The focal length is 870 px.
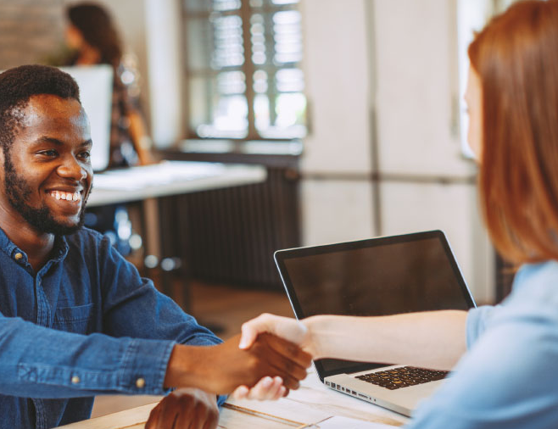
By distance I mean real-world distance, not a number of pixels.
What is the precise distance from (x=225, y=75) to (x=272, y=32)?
52cm

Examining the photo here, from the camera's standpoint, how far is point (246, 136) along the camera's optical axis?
5.62 metres

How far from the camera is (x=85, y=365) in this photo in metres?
1.17

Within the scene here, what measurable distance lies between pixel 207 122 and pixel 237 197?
74cm

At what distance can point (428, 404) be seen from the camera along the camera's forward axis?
0.77 metres

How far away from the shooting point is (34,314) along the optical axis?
4.85ft

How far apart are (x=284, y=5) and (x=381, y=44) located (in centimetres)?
84

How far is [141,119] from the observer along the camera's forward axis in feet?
16.0

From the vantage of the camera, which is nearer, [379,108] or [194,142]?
[379,108]

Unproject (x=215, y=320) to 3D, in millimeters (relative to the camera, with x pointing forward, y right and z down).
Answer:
(4785, -347, 580)

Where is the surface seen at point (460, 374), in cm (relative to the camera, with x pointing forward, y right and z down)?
(76, 16, 14)

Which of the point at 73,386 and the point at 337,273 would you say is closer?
the point at 73,386

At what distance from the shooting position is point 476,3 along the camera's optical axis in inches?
173

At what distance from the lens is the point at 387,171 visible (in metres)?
4.78

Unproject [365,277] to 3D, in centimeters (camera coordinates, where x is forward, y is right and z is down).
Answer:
(157, 16, 11)

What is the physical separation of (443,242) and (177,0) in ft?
15.3

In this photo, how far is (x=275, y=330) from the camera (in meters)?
1.32

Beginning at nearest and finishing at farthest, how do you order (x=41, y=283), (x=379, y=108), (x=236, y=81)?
1. (x=41, y=283)
2. (x=379, y=108)
3. (x=236, y=81)

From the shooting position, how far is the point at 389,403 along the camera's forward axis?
4.44ft

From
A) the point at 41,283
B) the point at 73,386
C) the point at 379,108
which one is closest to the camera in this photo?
the point at 73,386

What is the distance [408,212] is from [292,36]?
1.34 meters

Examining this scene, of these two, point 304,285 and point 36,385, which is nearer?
point 36,385

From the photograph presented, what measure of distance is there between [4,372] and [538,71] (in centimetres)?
79
